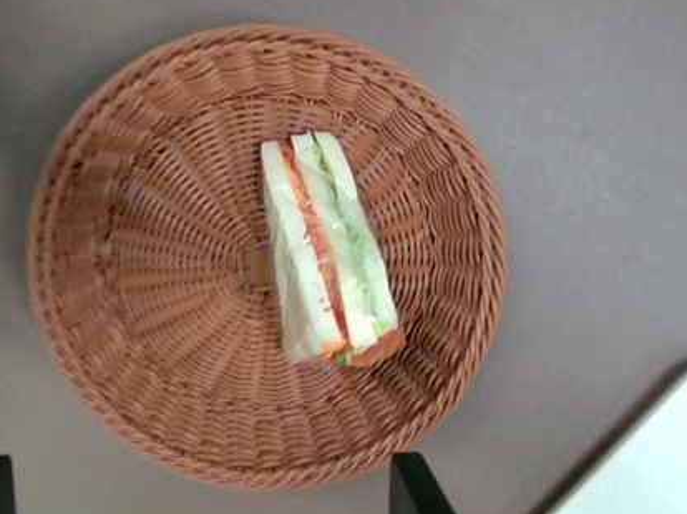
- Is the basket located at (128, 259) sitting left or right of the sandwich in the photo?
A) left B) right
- A
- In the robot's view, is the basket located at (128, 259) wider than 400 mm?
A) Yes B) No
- B
